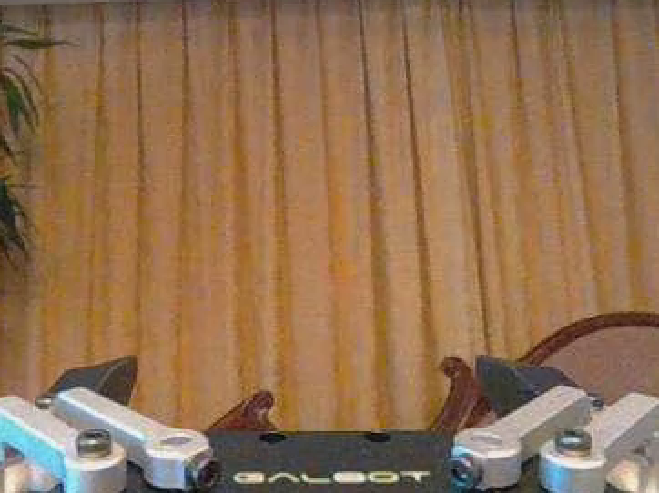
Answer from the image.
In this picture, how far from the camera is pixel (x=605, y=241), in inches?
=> 107.9
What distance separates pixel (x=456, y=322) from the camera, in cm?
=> 261.0
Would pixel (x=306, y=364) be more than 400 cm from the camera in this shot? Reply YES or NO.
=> NO
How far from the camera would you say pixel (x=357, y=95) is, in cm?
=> 271.6
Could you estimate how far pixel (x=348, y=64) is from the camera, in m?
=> 2.729
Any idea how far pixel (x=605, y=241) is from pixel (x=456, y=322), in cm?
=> 65.6
